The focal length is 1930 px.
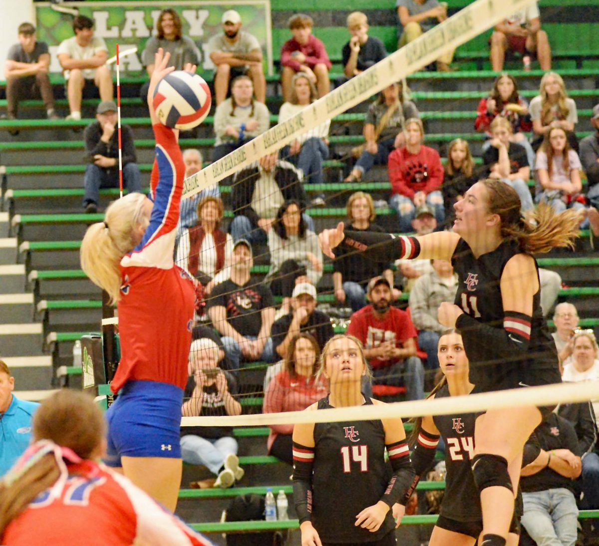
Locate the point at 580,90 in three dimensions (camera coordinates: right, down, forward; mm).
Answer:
(3761, -2444, 25859)

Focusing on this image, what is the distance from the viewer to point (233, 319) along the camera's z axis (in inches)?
634

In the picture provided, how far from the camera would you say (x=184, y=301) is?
8.52 m

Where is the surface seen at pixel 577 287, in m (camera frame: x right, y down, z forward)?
(3.04, 0.16, 21.09)

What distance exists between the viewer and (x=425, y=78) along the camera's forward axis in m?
24.8

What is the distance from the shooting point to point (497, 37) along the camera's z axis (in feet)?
86.9

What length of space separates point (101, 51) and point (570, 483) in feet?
39.6

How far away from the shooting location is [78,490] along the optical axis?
5836 mm

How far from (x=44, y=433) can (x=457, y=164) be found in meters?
14.0

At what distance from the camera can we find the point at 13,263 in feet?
73.8

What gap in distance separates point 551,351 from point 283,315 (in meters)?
7.04

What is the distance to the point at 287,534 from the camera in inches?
600

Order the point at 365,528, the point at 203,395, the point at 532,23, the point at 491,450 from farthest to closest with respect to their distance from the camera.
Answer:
the point at 532,23 > the point at 203,395 > the point at 365,528 > the point at 491,450

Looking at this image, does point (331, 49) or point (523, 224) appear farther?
point (331, 49)

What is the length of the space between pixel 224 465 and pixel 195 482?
324mm

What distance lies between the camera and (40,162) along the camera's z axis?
80.7 ft

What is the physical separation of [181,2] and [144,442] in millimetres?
21258

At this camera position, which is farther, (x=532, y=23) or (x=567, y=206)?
(x=532, y=23)

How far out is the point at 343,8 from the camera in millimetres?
30469

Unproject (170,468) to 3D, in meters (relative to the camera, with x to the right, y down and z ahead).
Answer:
(-0.54, 0.82, 8.15)

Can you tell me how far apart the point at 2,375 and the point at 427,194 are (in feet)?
22.9

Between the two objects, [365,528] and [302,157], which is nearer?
[365,528]

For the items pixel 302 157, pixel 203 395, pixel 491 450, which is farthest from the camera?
pixel 302 157
